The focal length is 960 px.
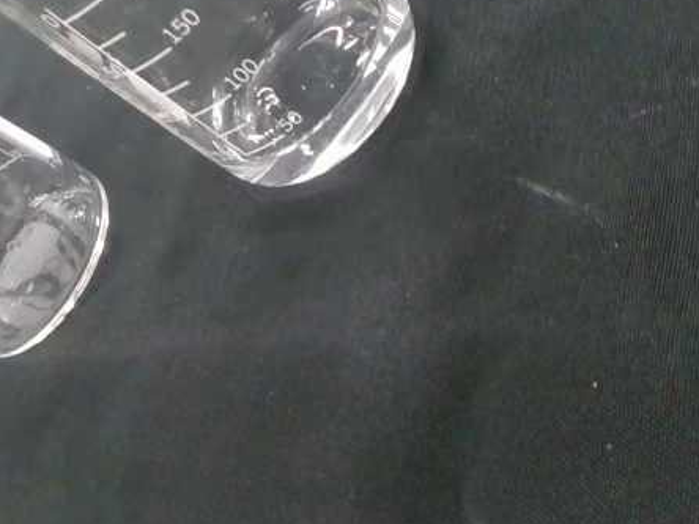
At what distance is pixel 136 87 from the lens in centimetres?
20.5

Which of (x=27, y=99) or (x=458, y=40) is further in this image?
(x=27, y=99)

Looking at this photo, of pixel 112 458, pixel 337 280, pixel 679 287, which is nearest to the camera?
pixel 679 287

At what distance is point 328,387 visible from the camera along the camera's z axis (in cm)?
19.9

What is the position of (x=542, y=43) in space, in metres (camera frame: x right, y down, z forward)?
(0.041, -0.047, 0.204)

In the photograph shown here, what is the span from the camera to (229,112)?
212 millimetres

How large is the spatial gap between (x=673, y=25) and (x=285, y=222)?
98 millimetres

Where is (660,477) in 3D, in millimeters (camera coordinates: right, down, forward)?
(47, 33, 147)

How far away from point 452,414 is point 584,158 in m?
0.055

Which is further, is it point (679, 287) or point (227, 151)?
point (227, 151)

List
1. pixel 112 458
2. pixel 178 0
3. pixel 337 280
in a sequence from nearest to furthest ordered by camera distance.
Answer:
pixel 178 0, pixel 337 280, pixel 112 458

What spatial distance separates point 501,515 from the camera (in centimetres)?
16.1

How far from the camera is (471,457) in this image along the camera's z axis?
0.170 metres

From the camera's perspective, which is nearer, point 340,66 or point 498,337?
point 498,337

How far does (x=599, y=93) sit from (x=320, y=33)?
0.062 meters

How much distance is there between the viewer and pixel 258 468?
0.660 feet

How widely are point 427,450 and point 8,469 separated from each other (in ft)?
0.444

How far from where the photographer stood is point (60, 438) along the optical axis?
251mm

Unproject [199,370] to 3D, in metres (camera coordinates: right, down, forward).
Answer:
(-0.035, 0.026, 0.228)

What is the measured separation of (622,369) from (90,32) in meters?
0.120

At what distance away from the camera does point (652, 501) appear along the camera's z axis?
146 millimetres

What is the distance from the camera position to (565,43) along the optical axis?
19.9 cm

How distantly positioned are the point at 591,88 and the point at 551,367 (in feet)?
0.193
